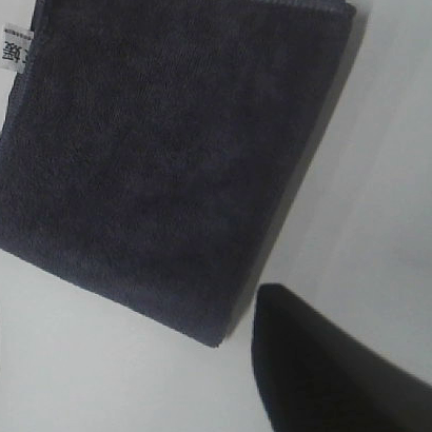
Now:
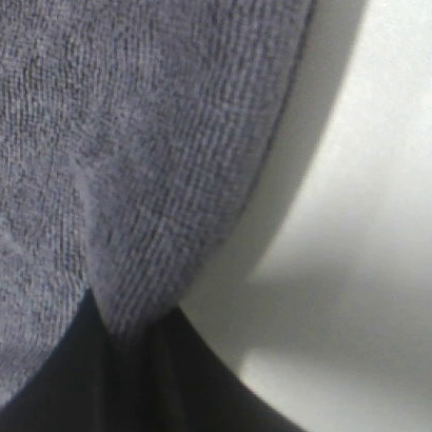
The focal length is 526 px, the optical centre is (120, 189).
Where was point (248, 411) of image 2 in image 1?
on the gripper
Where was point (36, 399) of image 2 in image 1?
on the gripper
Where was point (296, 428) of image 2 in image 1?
on the gripper
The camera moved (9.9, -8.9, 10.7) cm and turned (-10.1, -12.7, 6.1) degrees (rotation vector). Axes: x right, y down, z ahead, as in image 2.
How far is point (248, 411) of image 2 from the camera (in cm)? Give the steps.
Match in image 1: it moves with the camera, so can't triangulate
Estimated depth ≈ 7.1 cm
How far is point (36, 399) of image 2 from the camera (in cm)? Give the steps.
Match in image 1: it moves with the camera, so can't triangulate
Estimated depth ≈ 7.4 cm
